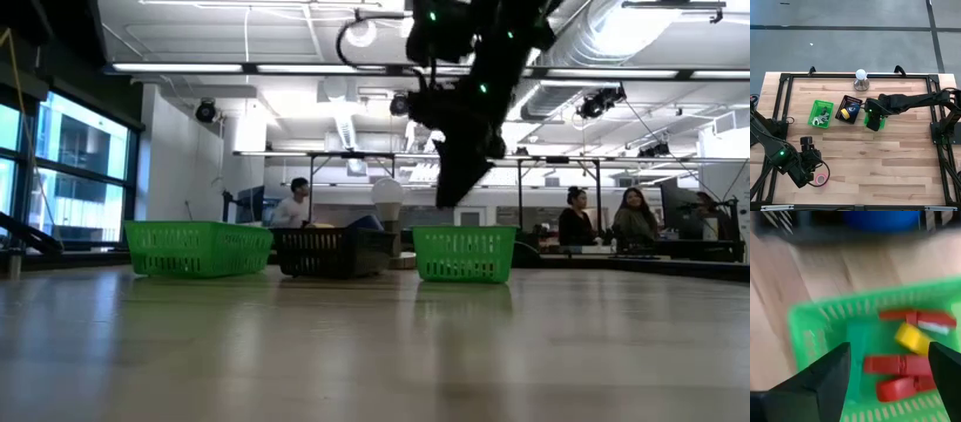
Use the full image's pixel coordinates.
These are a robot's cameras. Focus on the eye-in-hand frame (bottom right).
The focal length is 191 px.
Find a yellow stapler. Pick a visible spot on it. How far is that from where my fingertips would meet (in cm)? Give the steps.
Where the fingertips would meet: at (894, 348), depth ≈ 10.9 cm
Yellow stapler: at (912, 338), depth ≈ 17.1 cm
Forward = object depth − fingertip depth = 17.1 − 10.9 = 6.2 cm
Right of the fingertips ≈ 2.2 cm
Down from the fingertips ≈ 0.1 cm
Straight-line distance = √(forward² + right² + down²) = √(6.2² + 2.2² + 0.1²) = 6.6 cm
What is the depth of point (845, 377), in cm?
9.2
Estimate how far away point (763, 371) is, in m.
0.177
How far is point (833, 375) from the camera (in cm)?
7.3
